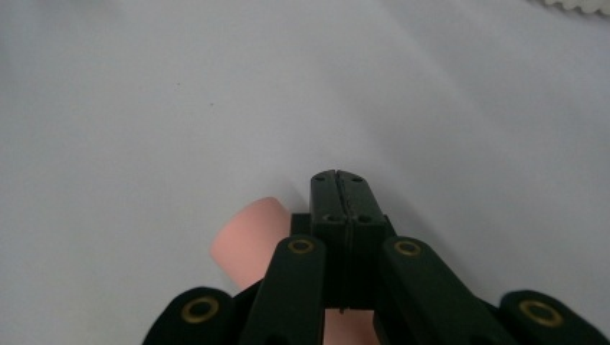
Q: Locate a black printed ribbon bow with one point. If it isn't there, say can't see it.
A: can't see it
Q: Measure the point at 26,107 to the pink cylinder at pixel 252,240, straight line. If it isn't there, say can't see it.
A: about 16.1 centimetres
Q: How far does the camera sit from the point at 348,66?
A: about 14.1 centimetres
